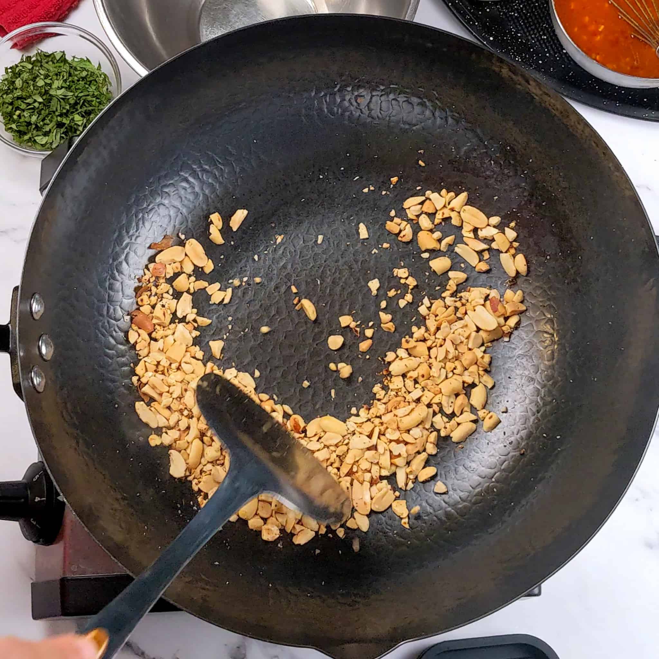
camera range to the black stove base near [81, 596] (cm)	63.2
